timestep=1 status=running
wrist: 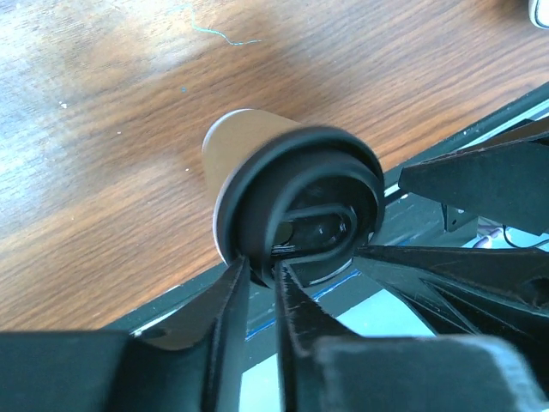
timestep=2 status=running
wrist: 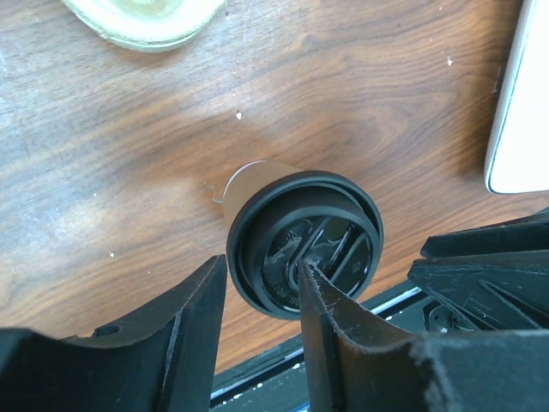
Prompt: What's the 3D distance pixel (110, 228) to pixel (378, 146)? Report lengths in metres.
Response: 0.224 meters

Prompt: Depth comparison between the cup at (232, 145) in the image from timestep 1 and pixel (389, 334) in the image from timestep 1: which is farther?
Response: Pixel (389, 334) in the image from timestep 1

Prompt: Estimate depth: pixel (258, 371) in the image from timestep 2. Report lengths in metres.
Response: 0.339 meters

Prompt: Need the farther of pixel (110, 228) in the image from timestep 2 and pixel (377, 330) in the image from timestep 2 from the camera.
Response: Pixel (110, 228) in the image from timestep 2

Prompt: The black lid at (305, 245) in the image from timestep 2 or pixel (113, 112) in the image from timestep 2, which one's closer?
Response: The black lid at (305, 245) in the image from timestep 2

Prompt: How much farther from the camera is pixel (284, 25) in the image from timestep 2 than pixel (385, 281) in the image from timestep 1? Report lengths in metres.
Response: 0.085 meters

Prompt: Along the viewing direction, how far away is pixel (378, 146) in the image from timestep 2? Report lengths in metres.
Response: 0.290 meters

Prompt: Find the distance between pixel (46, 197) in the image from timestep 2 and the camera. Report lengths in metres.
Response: 0.218 meters

